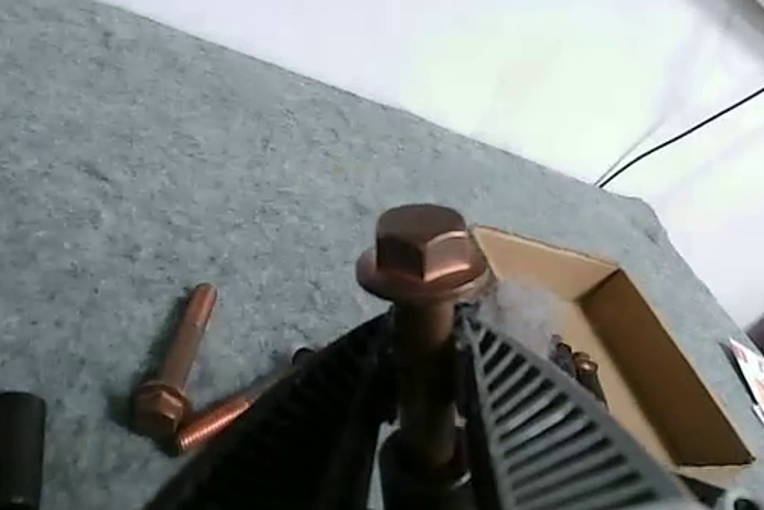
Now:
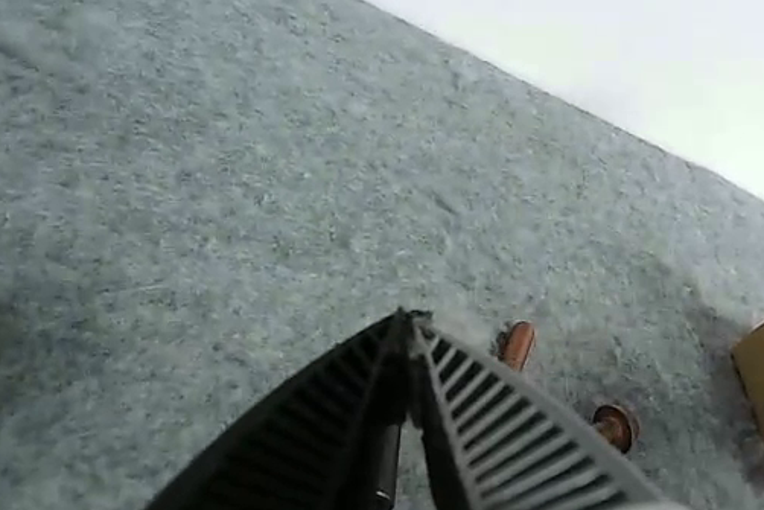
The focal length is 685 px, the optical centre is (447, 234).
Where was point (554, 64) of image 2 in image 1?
[230, 17]
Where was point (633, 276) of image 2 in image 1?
[330, 220]
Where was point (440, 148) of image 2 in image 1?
[89, 114]
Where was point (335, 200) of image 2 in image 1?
out of view
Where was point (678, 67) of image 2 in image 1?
[357, 13]
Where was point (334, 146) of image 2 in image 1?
out of view
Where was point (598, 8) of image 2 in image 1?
out of view
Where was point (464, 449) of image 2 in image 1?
on the gripper
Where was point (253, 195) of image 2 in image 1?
out of view
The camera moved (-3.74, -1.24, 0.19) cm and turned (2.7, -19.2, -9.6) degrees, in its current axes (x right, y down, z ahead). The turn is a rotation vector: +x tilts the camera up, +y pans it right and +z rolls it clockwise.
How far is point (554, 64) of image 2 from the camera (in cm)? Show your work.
Match in image 1: (230, 17)
Lens distortion: small
Without the rotation = (230, 17) rotated by (-2.7, 19.2, 9.6) degrees = (501, 47)
Disparity in x = 501 - 554 = -53 px
Pixels from centre = 501 - 447 = 54 px
Depth = (focal length × move right - pixels from centre × move ahead) / disparity = (685 × (-3.74) - 54 × 0.19) / (-53) = (-2561.9 - 10.26) / (-53) = -2572.16 / (-53) = 48.5 cm
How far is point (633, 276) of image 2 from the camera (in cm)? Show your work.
Match in image 1: (330, 220)
Lens distortion: small
Without the rotation = (330, 220) rotated by (-2.7, 19.2, 9.6) degrees = (562, 252)
Disparity in x = 562 - 633 = -71 px
Pixels from centre = 562 - 447 = 115 px
Depth = (focal length × move right - pixels from centre × move ahead) / disparity = (685 × (-3.74) - 115 × 0.19) / (-71) = (-2561.9 - 21.85) / (-71) = -2583.75 / (-71) = 36.4 cm
